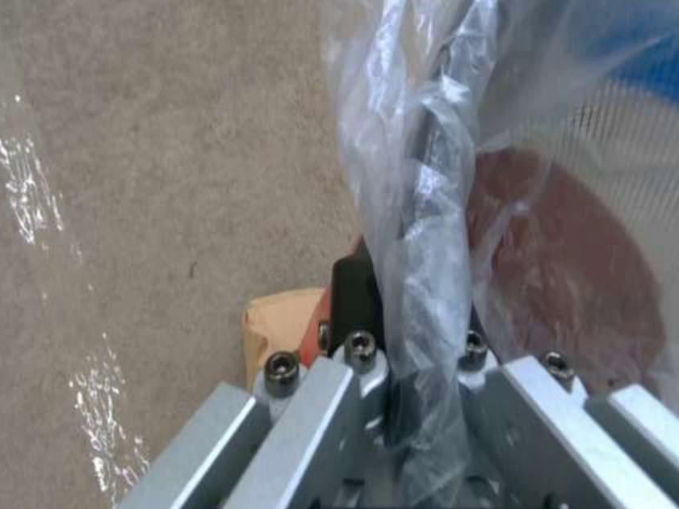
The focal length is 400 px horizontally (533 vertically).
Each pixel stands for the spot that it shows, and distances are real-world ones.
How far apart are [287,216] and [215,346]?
0.134m

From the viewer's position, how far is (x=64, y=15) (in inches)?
18.07

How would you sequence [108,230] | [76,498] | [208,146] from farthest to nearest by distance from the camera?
1. [208,146]
2. [108,230]
3. [76,498]

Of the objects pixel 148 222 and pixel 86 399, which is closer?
pixel 86 399

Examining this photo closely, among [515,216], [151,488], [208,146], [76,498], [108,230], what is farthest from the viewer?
[208,146]

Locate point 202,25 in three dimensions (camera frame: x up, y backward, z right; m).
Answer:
(0.217, -0.500, -0.172)

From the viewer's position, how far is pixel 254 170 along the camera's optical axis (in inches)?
18.36

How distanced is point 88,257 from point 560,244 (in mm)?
412

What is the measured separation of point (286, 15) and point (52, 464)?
0.456 meters

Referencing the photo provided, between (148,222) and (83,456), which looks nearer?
(83,456)

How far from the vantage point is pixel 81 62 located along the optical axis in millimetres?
450

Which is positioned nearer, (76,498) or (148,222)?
(76,498)

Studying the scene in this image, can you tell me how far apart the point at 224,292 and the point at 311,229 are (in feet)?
0.364

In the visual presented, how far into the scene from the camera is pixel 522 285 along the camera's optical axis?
0.209m

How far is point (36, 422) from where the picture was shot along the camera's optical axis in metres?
0.350

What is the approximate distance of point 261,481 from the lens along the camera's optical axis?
65 mm

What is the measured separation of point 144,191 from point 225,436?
1.341 feet

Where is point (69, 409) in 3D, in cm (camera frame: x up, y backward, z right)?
(-10.3, -35.8, -24.0)

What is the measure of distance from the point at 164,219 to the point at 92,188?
7.4 cm

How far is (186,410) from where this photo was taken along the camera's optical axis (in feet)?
1.251

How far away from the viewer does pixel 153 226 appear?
1.386ft

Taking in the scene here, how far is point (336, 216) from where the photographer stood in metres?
0.476

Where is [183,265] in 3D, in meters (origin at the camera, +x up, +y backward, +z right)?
(-0.008, -0.419, -0.162)
